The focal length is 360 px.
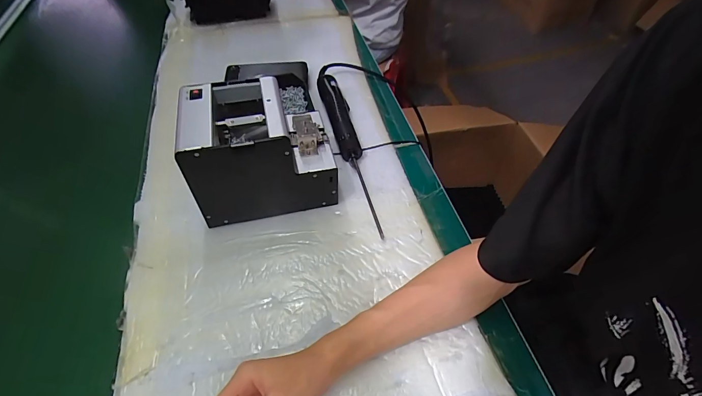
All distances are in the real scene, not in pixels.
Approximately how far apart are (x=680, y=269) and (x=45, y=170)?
202.4 cm

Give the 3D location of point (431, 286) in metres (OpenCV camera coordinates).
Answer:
(0.085, 0.094, 0.380)

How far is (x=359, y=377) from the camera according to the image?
0.373m

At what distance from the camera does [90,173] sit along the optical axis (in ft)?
5.330

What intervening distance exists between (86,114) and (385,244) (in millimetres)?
1570

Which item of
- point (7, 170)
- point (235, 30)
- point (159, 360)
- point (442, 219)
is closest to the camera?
point (159, 360)

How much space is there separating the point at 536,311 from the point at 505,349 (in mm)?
81

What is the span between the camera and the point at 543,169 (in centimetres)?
33.2

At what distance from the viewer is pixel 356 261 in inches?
18.05

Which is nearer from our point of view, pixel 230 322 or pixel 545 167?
pixel 545 167

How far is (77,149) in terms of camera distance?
1561 millimetres

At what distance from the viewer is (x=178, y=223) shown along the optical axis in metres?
0.497

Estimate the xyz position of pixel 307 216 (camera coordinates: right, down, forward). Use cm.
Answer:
(-6.1, 2.6, 50.5)

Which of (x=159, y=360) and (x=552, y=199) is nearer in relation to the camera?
(x=552, y=199)

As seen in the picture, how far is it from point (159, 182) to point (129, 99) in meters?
1.166

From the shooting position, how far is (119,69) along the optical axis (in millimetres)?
1358

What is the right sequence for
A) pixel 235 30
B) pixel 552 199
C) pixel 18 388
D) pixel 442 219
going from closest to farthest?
pixel 552 199 → pixel 442 219 → pixel 18 388 → pixel 235 30

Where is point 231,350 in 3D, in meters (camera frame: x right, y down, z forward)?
(-0.129, 0.165, 0.389)

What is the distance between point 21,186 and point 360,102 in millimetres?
1651

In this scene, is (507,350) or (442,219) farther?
(442,219)

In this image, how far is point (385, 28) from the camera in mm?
1205

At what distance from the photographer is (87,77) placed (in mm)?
1382

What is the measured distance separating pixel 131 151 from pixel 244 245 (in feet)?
4.761
